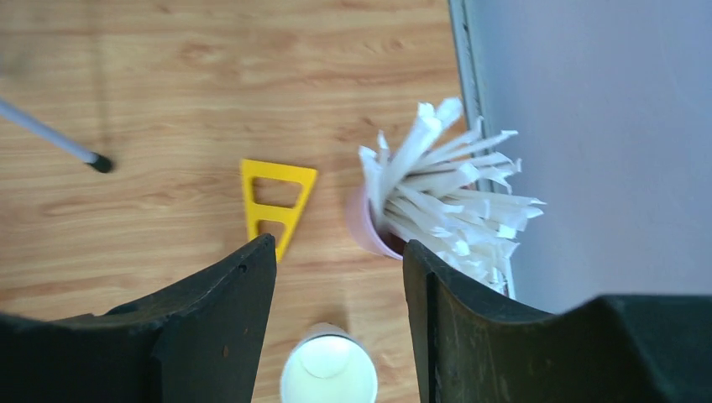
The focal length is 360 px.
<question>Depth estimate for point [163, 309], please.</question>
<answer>73 mm.</answer>
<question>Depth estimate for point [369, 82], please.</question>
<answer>503 mm.</answer>
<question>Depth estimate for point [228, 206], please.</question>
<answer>459 mm.</answer>
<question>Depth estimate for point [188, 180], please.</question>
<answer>457 mm.</answer>
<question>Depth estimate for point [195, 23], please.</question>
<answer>480 mm.</answer>
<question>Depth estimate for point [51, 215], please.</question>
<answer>431 mm.</answer>
